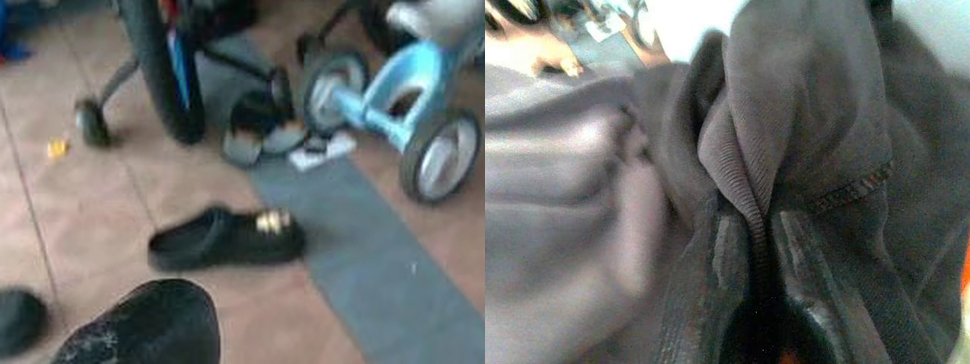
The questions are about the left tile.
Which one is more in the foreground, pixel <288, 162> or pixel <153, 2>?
Pixel <153, 2>.
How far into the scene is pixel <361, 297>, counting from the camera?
Maybe 1075 mm.
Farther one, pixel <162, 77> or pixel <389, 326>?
I'd go with pixel <162, 77>.
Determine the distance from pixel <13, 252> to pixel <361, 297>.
597 mm
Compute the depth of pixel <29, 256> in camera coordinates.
1268 mm or so.
